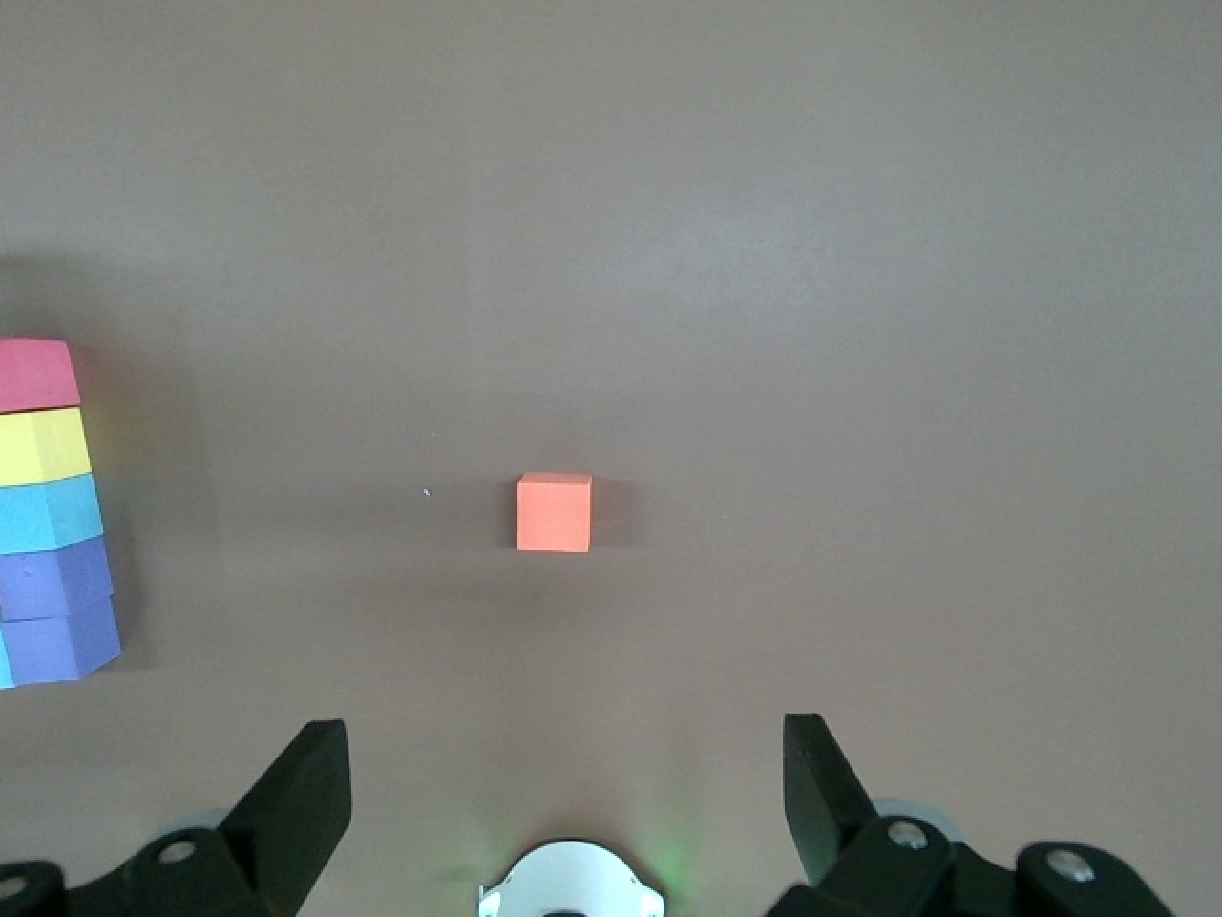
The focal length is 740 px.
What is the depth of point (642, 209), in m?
0.657
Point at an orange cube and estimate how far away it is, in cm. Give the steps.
Position in the image: (554, 501)
Edges: (554, 474), (554, 551)
Size in pixels = 551 - 474 = 77 px
True size ≈ 6.6 cm
Depth = focal length * true size / size in pixels = 740 * 6.6 / 77 = 63.4 cm
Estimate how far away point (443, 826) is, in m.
0.748
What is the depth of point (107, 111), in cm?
64.4
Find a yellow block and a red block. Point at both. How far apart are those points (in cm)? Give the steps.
Yellow block: pixel (44, 449), depth ≈ 64.1 cm
Red block: pixel (35, 367), depth ≈ 63.6 cm
Offset in the image plane ≈ 7.1 cm
Depth offset = 64.1 - 63.6 = 0.5 cm
Total distance = sqrt(offset in the image plane^2 + depth offset^2) = sqrt(7.1^2 + 0.5^2) = 7.1 cm
